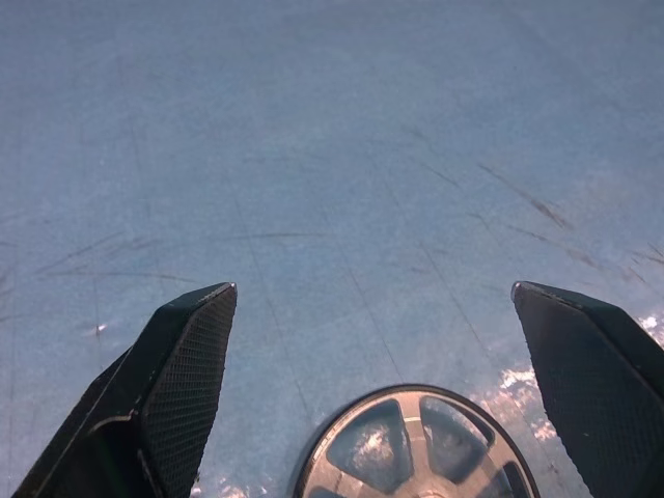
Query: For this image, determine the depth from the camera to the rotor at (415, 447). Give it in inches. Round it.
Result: Approx. 6 inches.
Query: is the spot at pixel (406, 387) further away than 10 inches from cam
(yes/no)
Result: No.
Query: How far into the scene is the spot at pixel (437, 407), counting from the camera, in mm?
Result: Approx. 166 millimeters.
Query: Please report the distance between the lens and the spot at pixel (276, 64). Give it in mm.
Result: Approx. 296 millimeters.
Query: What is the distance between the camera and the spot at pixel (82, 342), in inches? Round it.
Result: Approx. 8 inches.
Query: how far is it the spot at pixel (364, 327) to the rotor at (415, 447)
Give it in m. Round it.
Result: Approx. 0.06 meters.
